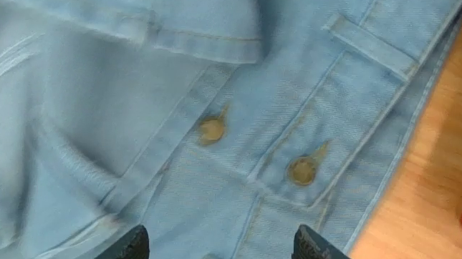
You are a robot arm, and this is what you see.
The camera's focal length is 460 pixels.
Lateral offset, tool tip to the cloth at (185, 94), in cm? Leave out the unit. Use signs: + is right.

-2.5

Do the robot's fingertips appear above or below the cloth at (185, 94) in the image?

below

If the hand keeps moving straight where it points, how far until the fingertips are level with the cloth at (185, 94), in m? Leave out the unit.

0.145

